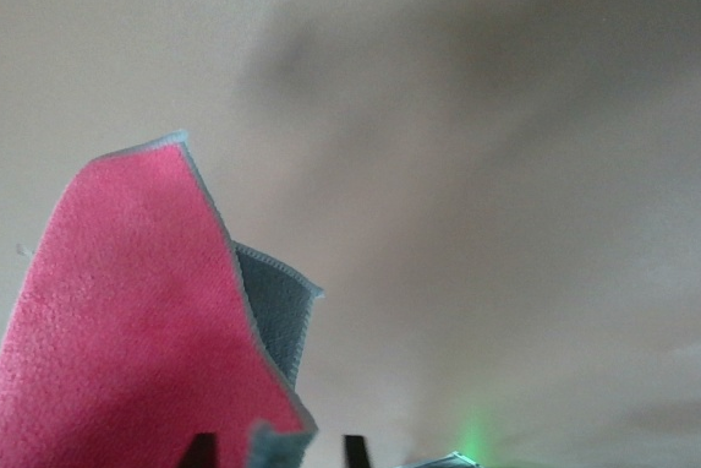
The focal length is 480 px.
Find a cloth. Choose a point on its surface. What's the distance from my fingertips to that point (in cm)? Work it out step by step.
Where the fingertips would meet: at (281, 461), depth ≈ 16.4 cm
Cloth: at (133, 353), depth ≈ 16.9 cm
Ahead = object depth − fingertip depth = 16.9 − 16.4 = 0.5 cm
Right of the fingertips ≈ -5.3 cm
Down from the fingertips ≈ -3.7 cm
Total distance = √(ahead² + right² + down²) = √(0.5² + (-5.3)² + (-3.7)²) = 6.5 cm
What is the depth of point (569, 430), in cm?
57.0
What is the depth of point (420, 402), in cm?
59.6
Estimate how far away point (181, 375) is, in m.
0.169
